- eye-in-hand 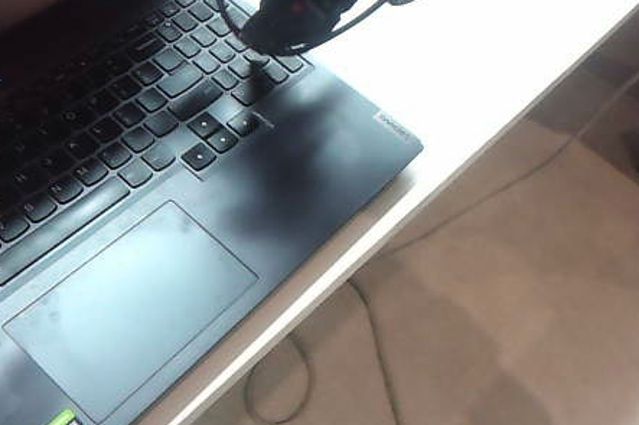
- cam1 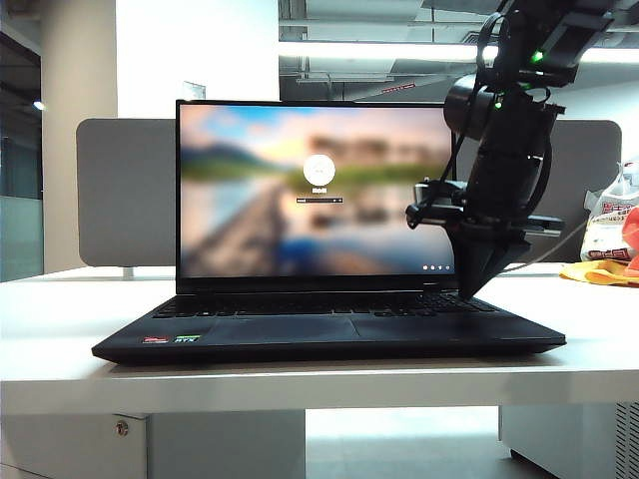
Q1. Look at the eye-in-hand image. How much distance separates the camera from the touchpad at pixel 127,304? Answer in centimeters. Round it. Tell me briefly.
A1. The camera is 37 centimeters from the touchpad at pixel 127,304.

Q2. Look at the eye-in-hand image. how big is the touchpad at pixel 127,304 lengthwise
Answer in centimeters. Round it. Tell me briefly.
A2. 12 centimeters or so.

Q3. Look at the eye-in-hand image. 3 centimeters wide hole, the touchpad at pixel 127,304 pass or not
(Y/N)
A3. N

